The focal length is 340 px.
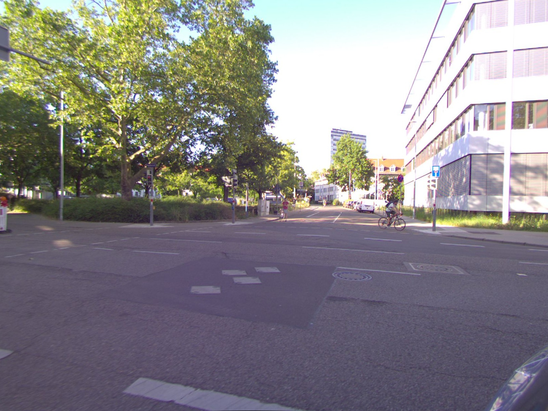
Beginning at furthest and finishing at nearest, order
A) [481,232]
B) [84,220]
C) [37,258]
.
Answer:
[84,220]
[481,232]
[37,258]

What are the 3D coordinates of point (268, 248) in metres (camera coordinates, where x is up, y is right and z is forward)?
(-1.24, -0.18, 10.20)

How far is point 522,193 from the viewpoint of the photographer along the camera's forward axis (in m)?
26.4

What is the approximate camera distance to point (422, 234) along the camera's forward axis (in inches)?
657

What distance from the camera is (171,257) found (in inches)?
327

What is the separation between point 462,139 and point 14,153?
4684 cm

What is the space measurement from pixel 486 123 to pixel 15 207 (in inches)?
1646

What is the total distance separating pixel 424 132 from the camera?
51241mm

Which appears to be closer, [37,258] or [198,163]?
[37,258]

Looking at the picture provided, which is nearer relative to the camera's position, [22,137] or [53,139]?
[22,137]

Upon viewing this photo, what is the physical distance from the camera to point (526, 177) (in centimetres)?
2641

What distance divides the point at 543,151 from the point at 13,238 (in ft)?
107

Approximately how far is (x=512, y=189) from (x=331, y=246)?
59.9 feet

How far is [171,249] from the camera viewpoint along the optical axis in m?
9.64

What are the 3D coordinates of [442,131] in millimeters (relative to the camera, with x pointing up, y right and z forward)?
(7920, 18483, 38744)

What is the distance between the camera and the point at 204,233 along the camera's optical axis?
48.2 ft

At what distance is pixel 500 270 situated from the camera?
784 cm

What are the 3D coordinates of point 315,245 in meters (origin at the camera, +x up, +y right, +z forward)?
(-1.25, 1.34, 11.23)

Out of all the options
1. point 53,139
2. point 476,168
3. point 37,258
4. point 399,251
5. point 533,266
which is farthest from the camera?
point 53,139

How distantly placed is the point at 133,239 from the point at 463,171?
28.0m

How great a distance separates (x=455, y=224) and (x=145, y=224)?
760 inches

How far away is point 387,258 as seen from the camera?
29.4ft

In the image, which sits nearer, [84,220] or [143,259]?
[143,259]
